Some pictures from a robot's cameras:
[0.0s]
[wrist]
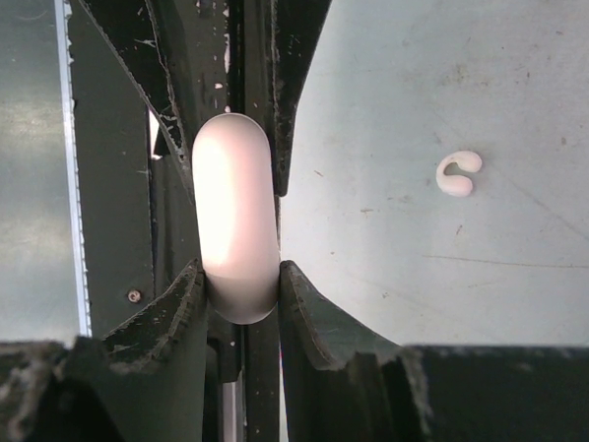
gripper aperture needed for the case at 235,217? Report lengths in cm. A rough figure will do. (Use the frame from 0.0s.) 2 centimeters.
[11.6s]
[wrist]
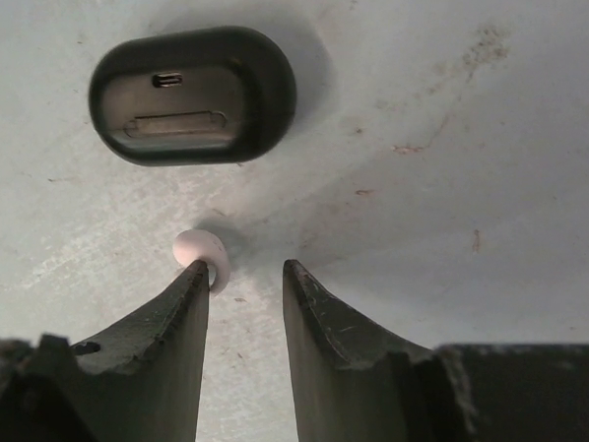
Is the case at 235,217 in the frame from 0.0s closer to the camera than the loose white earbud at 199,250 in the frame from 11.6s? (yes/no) Yes.
